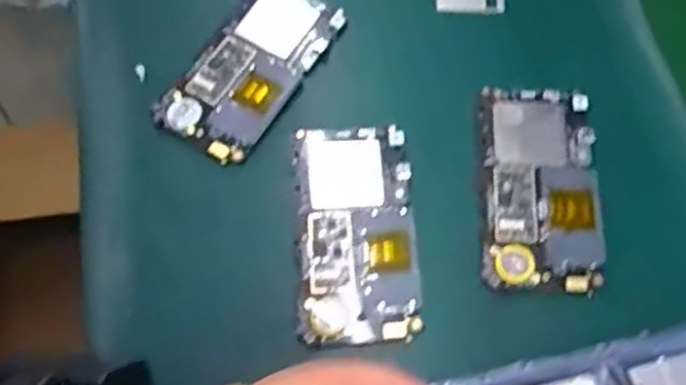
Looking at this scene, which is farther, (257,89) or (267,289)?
(257,89)

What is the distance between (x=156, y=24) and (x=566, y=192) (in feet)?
0.90

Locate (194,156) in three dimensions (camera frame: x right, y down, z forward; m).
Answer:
(-0.087, -0.021, 0.443)

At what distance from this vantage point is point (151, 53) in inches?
18.78

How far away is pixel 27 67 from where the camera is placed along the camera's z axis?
1404 mm

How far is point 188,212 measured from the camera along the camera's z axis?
0.42 m

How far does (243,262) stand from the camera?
407 mm

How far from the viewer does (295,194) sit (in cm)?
42.5

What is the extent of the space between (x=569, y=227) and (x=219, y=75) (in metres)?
0.23

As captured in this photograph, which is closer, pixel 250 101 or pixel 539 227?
pixel 539 227

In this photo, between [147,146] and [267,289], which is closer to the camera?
[267,289]

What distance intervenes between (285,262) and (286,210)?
0.03 metres

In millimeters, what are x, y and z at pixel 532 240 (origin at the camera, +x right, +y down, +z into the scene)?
(104, 27, 410)

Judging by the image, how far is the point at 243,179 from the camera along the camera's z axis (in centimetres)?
43.5

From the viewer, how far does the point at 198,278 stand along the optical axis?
402 millimetres

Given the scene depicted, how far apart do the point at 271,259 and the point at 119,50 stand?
17.3cm

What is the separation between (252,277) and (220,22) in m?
0.17

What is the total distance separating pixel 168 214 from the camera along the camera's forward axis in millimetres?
423

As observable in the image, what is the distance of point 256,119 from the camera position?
17.73 inches

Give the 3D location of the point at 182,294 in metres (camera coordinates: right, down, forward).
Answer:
(-0.084, 0.053, 0.396)
